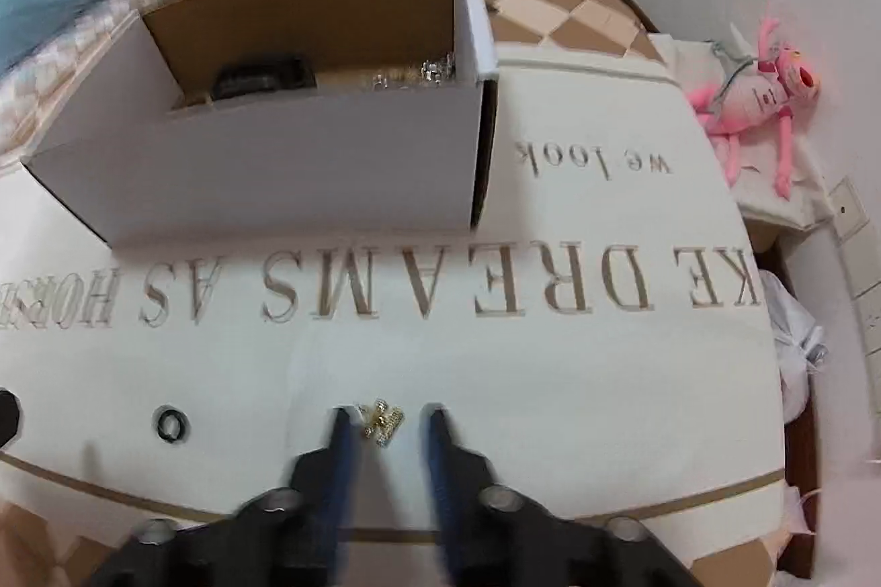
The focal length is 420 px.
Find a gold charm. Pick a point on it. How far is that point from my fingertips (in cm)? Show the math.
Where the fingertips would meet: at (391, 429), depth ≈ 12.9 cm
Gold charm: at (382, 426), depth ≈ 13.1 cm
Ahead = object depth − fingertip depth = 13.1 − 12.9 = 0.2 cm
Right of the fingertips ≈ -0.3 cm
Down from the fingertips ≈ 0.0 cm
Distance = √(ahead² + right² + down²) = √(0.2² + (-0.3)² + 0.0²) = 0.4 cm
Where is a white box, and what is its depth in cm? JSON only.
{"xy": [291, 181], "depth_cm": 13.1}
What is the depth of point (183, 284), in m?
0.161
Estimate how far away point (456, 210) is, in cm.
14.3
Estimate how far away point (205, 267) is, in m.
0.162
